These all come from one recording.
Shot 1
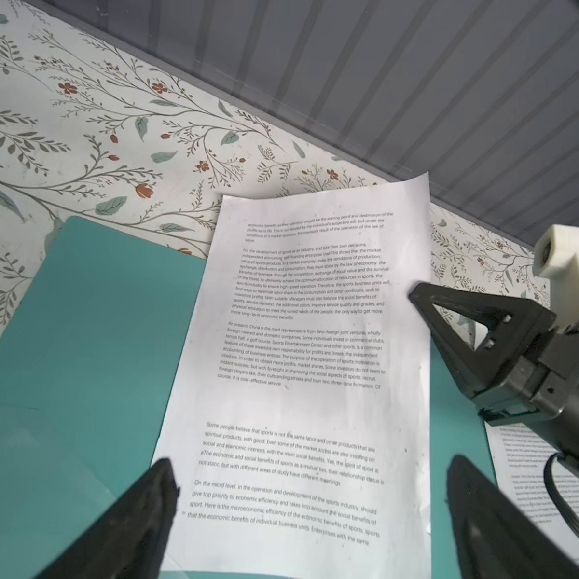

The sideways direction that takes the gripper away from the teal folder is right.
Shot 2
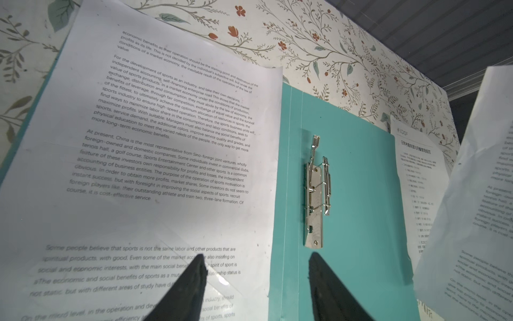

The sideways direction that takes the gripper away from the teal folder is left.
